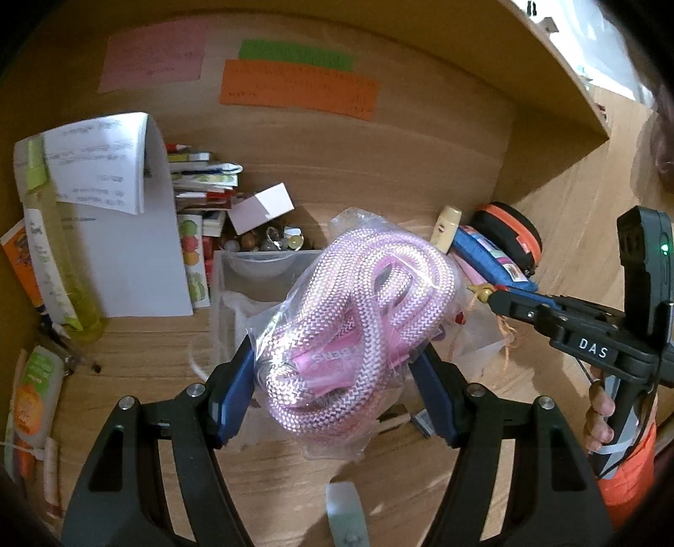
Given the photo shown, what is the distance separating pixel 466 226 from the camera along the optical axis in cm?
45.3

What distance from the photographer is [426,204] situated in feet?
1.44

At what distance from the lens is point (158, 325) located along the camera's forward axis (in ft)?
0.76

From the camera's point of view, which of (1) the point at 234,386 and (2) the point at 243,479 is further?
(2) the point at 243,479

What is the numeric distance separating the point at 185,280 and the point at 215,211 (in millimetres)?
78

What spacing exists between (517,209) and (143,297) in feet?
2.04

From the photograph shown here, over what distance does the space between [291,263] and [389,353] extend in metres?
0.19

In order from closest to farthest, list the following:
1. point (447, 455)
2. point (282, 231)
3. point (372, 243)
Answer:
point (372, 243)
point (447, 455)
point (282, 231)

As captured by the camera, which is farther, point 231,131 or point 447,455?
point 231,131

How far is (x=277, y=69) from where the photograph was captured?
0.789 ft

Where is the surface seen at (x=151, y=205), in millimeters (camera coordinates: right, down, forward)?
(-159, -57, 176)

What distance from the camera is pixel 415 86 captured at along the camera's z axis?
11.86 inches

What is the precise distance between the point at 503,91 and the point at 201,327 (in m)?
0.60

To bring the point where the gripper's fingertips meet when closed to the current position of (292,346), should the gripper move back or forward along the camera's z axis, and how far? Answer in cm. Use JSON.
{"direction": "back", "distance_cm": 4.1}

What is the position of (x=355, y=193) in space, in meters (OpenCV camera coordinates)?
(0.029, -0.120, 0.385)

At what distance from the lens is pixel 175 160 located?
22.4 centimetres

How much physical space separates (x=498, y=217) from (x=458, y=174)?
0.11 m

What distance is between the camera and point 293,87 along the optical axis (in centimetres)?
26.2

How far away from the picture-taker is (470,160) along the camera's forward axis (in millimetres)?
409

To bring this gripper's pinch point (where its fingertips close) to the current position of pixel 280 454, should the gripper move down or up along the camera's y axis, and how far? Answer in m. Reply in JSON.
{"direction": "down", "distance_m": 0.106}

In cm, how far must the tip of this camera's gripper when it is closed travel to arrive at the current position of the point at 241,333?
9.3

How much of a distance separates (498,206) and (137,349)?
590 millimetres

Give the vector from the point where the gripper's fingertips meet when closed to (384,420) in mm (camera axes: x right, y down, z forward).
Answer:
(37, 81, 45)

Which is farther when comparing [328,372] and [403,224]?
[403,224]

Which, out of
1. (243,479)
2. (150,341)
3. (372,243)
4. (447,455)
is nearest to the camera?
(372,243)

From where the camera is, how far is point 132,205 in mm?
130

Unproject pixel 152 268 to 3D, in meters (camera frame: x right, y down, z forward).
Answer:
(-0.183, -0.003, 0.210)
